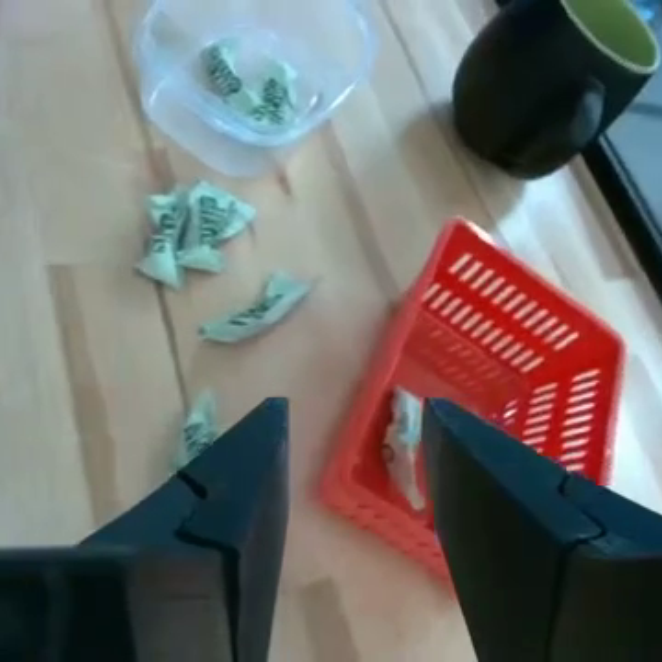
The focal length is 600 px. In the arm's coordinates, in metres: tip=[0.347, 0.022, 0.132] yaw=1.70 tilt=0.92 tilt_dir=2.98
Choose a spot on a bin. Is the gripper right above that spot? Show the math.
Bin: at (501, 398)
Spot straight below the gripper: (204, 548)
Gap right in the image ≈ 0.157 m
Gap up in the image ≈ 0.088 m
Image right, in the arm's axes = (cos(yaw), sin(yaw)) = (cos(1.70), sin(1.70)) = (-0.129, 0.992)
Image up, in the arm's axes = (-sin(yaw), cos(yaw)) = (-0.992, -0.129)
Move = gap right × image right + gap up × image up = 0.157 × (-0.129, 0.992) + 0.088 × (-0.992, -0.129) = (-0.108, 0.144) m
Target = tip + move = (0.347, 0.022) + (-0.108, 0.144) = (0.239, 0.166) m
Distance to move = √((-0.108)² + 0.144²) = 0.180 m
Lined up (within 0.02 m)? 0.180 ≥ 0.02, so no
